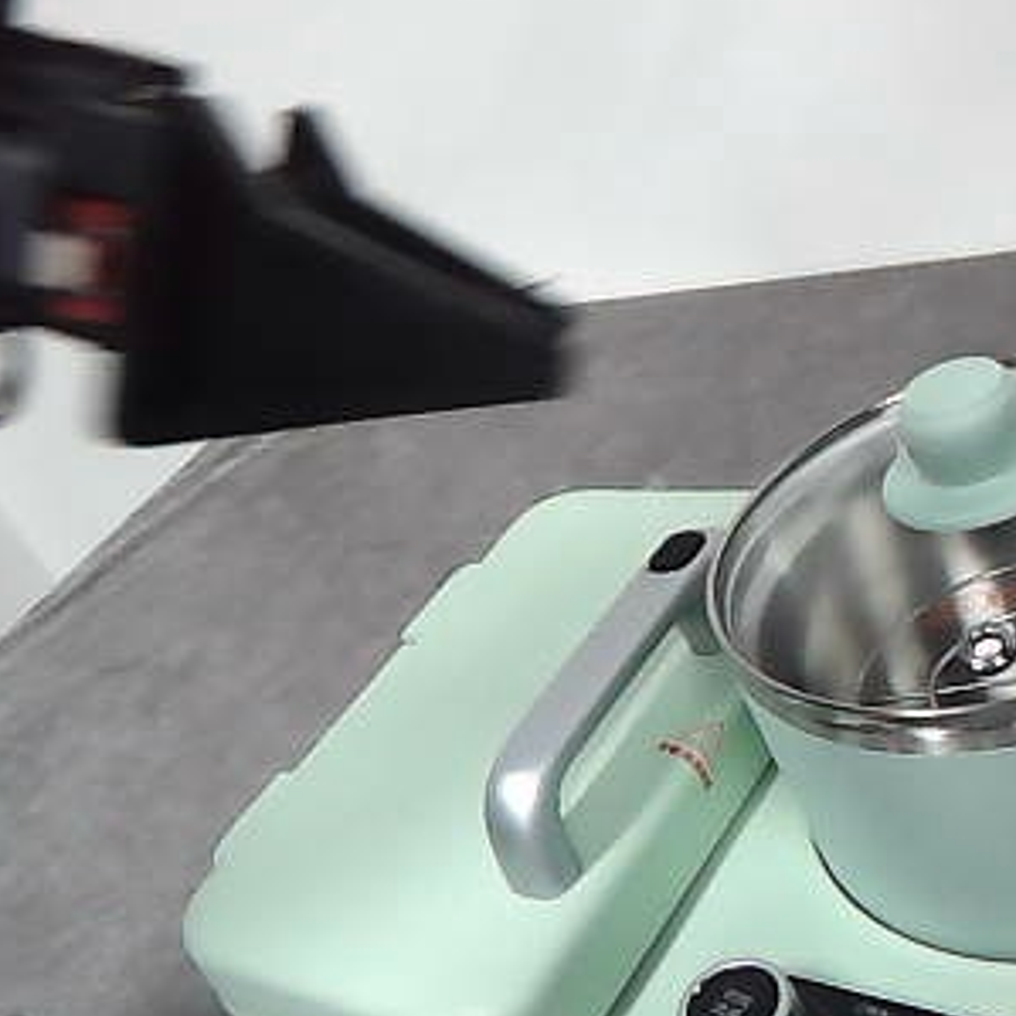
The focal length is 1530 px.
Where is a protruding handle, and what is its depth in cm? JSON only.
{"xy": [524, 820], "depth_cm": 44.8}
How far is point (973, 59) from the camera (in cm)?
76.2
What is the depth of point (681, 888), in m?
0.475
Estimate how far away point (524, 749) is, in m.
0.456
